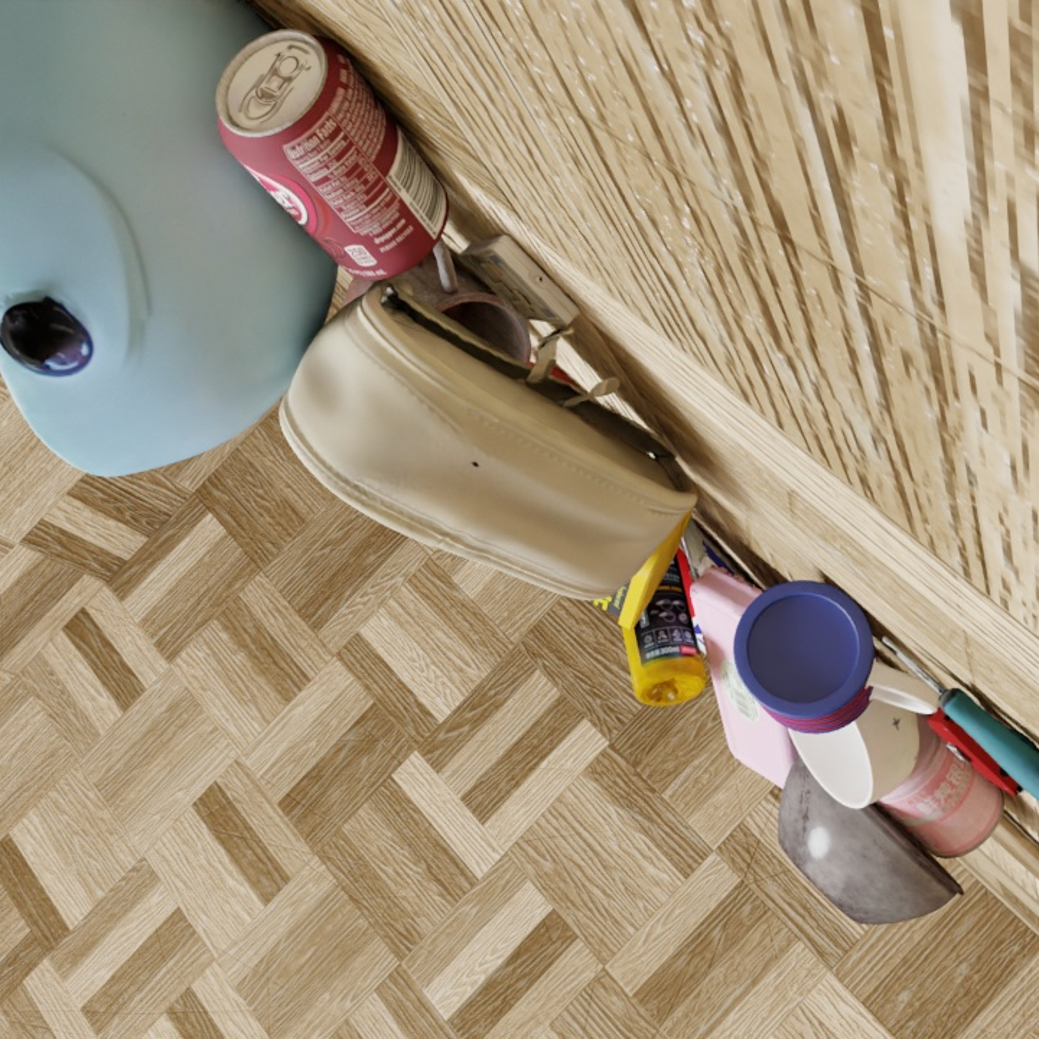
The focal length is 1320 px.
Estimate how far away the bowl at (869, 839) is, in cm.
91.9
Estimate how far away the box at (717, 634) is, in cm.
97.7
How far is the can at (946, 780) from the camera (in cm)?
87.7
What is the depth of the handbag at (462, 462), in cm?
70.6
